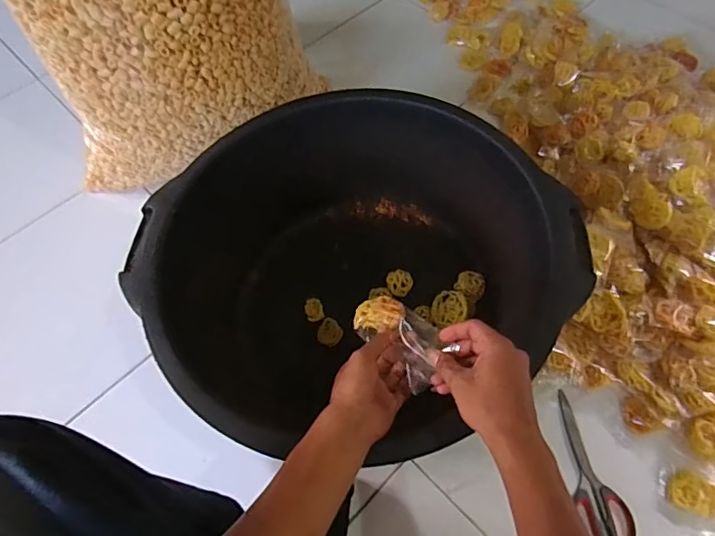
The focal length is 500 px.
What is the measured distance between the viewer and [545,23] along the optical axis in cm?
108.7

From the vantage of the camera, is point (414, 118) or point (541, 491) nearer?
point (541, 491)

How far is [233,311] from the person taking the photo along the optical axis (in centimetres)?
76.7

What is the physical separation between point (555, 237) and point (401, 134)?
29.9 centimetres

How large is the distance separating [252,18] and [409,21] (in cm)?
59.8

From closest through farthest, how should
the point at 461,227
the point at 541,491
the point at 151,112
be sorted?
1. the point at 541,491
2. the point at 151,112
3. the point at 461,227

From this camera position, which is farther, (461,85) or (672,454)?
(461,85)

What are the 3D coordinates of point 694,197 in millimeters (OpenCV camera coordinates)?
(540, -112, 772)

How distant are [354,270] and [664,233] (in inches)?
19.87

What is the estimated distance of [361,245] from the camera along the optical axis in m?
0.870

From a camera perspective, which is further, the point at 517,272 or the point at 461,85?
the point at 461,85

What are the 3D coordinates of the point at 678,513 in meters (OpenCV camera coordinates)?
(0.421, 0.321, 0.651)

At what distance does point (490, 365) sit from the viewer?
1.455 feet

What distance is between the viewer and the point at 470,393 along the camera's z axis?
443mm

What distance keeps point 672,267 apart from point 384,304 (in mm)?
469

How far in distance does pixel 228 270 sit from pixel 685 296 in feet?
2.186

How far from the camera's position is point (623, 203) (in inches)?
31.45

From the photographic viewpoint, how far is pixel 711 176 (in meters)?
0.789

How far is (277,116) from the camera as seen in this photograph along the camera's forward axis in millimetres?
696

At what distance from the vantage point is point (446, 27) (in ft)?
3.817

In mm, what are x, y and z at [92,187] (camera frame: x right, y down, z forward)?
(-497, -153, 959)

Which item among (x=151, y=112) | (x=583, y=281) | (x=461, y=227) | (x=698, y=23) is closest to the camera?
(x=583, y=281)

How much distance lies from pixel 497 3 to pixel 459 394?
1.051 meters
